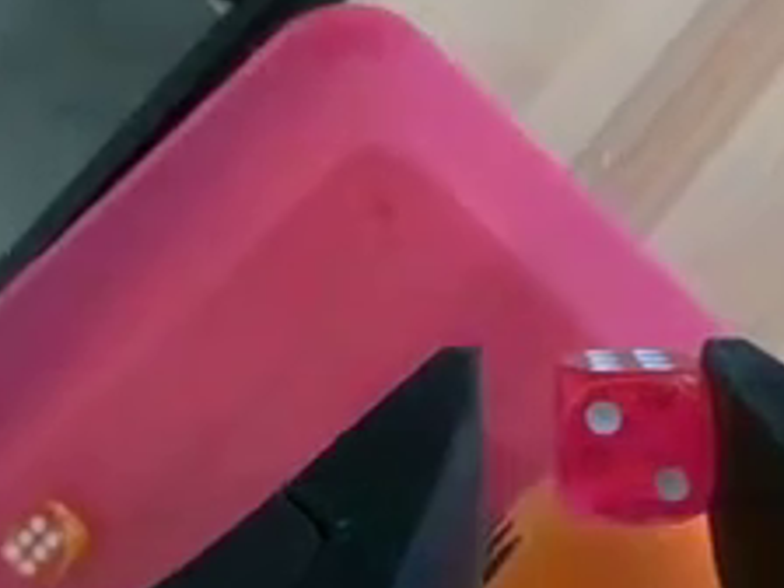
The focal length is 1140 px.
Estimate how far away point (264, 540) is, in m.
0.068
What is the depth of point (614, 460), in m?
0.105
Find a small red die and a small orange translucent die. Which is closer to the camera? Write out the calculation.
Small red die: pixel (631, 393), depth ≈ 10.5 cm
Small orange translucent die: pixel (47, 537), depth ≈ 26.4 cm
Compare the depths: 10.5 < 26.4
Closer: small red die
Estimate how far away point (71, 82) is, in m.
1.148
